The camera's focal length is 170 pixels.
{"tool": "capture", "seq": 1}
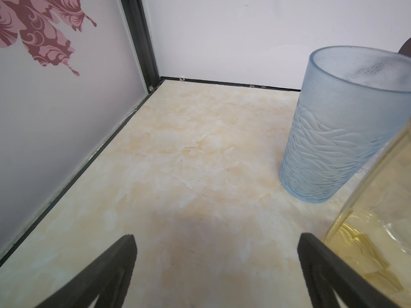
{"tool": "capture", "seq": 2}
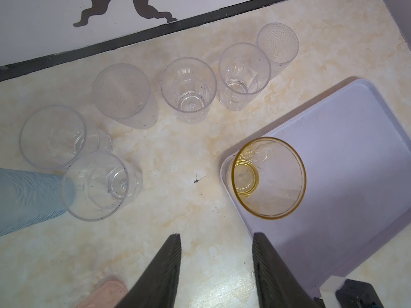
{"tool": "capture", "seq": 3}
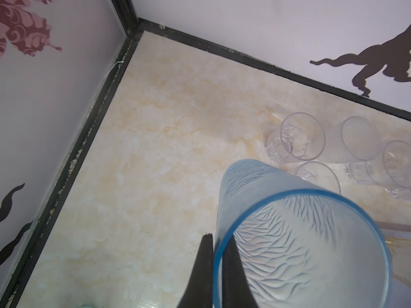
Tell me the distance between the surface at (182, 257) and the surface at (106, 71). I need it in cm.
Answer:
43.2cm
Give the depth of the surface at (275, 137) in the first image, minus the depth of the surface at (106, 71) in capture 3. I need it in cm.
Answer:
-15.2cm
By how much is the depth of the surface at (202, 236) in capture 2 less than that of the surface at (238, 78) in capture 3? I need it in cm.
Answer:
9.3cm
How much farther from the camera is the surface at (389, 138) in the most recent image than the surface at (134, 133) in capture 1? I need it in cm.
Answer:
9.6cm
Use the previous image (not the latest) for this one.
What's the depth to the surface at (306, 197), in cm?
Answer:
32.1cm
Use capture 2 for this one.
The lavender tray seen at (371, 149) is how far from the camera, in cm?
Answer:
33.5cm
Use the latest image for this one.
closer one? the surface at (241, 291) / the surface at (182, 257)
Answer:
the surface at (241, 291)
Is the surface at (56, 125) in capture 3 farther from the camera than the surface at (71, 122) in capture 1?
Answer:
yes
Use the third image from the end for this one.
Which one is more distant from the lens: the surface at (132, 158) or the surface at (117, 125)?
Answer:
the surface at (117, 125)
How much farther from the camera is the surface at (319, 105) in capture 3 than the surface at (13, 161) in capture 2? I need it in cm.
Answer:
7.8cm
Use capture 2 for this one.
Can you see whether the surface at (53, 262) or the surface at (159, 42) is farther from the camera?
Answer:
the surface at (159, 42)
